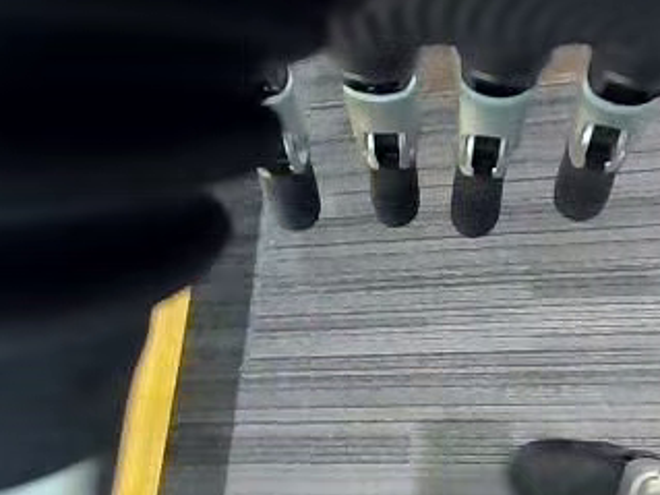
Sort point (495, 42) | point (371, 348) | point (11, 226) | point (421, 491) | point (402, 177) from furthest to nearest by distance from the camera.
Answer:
point (371, 348), point (421, 491), point (402, 177), point (495, 42), point (11, 226)

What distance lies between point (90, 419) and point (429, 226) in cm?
65.5

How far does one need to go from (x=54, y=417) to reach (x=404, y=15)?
0.069 m

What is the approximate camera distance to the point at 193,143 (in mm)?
74

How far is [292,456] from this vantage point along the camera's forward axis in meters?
0.674

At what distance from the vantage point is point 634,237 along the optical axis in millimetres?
651

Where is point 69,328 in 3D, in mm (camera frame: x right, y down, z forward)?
(-26, 8, 70)

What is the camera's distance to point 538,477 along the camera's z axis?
22.51 inches

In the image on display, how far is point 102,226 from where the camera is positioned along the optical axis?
0.232 feet

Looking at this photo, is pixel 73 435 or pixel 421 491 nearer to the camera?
pixel 73 435

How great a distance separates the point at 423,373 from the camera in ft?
2.173

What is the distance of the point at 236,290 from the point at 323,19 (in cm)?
70.2

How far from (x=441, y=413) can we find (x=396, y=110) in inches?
19.85

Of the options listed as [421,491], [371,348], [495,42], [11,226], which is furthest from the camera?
[371,348]

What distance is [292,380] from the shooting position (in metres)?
0.706

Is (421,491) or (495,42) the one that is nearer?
(495,42)

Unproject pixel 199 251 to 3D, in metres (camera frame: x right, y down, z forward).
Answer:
(-0.016, 0.001, 0.083)

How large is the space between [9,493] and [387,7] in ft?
0.261

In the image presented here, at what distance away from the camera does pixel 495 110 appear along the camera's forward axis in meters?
0.177

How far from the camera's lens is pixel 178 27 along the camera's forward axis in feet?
0.222

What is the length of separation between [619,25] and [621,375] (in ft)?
1.918

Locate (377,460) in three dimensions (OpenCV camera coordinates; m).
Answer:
(0.048, 0.216, 0.646)
